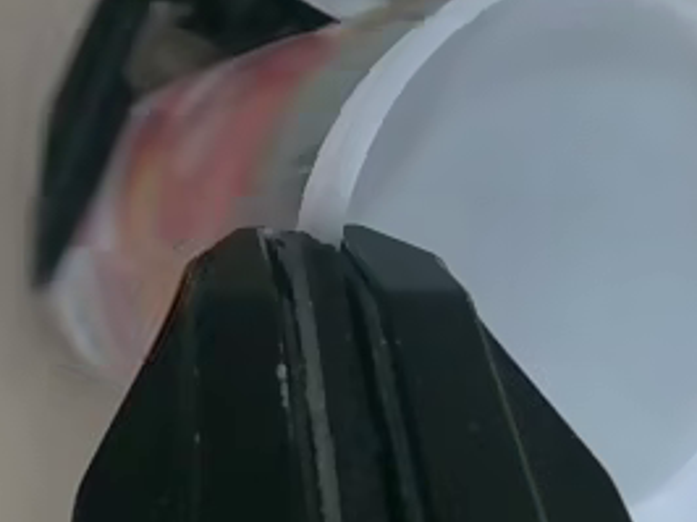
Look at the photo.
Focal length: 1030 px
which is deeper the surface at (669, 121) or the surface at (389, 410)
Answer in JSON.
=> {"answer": "surface at (669, 121)"}
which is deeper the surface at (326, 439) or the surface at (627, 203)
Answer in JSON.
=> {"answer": "surface at (627, 203)"}
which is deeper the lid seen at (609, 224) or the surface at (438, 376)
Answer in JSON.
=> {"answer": "lid seen at (609, 224)"}
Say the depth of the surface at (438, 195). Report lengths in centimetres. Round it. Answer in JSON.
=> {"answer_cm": 12}
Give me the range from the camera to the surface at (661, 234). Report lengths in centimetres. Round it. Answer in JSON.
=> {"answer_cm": 13}
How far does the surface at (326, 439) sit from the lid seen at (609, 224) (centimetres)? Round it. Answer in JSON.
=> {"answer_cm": 7}
